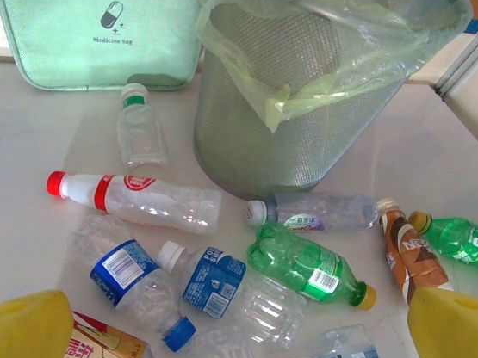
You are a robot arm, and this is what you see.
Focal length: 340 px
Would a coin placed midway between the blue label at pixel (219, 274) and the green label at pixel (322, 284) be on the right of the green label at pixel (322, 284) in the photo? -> no
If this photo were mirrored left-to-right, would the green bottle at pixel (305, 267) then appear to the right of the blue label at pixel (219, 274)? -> no
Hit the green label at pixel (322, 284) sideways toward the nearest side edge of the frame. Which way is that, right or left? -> right
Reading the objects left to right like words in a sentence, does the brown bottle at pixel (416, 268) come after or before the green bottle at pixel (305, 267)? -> after
